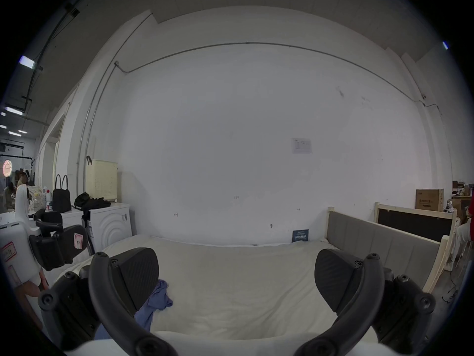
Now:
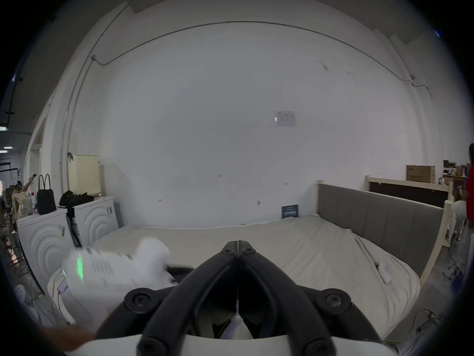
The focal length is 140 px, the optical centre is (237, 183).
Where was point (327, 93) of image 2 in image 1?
[342, 120]
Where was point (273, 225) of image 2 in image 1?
[283, 248]
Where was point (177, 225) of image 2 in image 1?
[190, 239]
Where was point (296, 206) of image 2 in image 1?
[307, 231]
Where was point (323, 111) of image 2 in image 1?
[338, 138]
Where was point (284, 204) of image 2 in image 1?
[296, 228]
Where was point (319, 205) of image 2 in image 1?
[328, 232]
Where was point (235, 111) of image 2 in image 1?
[255, 136]
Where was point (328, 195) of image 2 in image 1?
[337, 223]
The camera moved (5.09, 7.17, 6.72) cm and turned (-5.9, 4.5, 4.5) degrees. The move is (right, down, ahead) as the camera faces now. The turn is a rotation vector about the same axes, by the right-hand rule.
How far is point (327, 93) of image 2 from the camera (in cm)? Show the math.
In image 1: (342, 120)
Lens distortion: too large to triangulate
Estimated depth ≈ 116.8 cm
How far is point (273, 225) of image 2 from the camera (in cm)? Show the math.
In image 1: (283, 248)
Lens distortion: too large to triangulate
Estimated depth ≈ 114.6 cm
